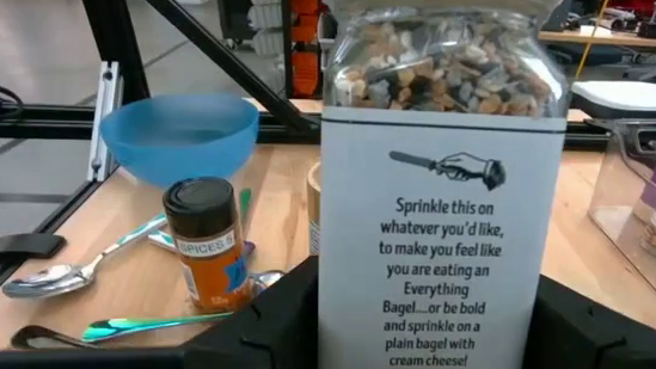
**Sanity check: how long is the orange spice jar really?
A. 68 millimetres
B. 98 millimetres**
B

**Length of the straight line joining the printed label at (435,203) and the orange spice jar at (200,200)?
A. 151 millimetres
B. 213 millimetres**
B

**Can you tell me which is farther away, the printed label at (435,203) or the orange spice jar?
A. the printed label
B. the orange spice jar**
B

